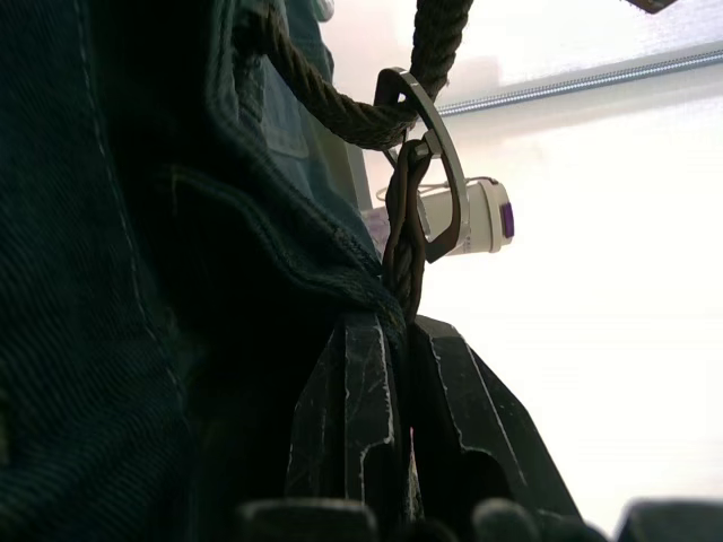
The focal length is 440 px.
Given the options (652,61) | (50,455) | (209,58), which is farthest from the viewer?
(652,61)

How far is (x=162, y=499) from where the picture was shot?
7.7cm

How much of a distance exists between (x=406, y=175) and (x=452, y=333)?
0.041 meters

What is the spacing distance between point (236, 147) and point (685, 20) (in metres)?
0.889

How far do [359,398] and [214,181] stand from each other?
5.8 centimetres

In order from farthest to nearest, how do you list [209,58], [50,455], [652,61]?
[652,61] → [209,58] → [50,455]

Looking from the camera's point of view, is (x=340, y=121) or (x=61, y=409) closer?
(x=61, y=409)

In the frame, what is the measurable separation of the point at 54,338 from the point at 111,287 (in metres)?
0.014

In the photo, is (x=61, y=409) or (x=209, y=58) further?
(x=209, y=58)

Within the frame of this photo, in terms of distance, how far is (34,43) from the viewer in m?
0.073

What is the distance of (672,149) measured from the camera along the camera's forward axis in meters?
0.724

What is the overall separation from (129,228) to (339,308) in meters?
0.044

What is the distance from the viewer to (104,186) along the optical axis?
82mm

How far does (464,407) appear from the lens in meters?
0.067

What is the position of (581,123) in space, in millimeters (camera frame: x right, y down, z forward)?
(372, -246, 739)

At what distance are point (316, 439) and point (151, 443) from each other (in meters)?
0.037

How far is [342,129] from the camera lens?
108 millimetres

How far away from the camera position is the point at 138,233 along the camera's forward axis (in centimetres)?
9.3

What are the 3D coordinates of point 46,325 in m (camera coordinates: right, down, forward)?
(-0.049, 0.009, 0.068)

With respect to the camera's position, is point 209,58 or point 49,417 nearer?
point 49,417

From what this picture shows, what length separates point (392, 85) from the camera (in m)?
0.109

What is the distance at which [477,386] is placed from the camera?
0.231ft

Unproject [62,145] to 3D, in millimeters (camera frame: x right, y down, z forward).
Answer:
(-52, -22, 76)
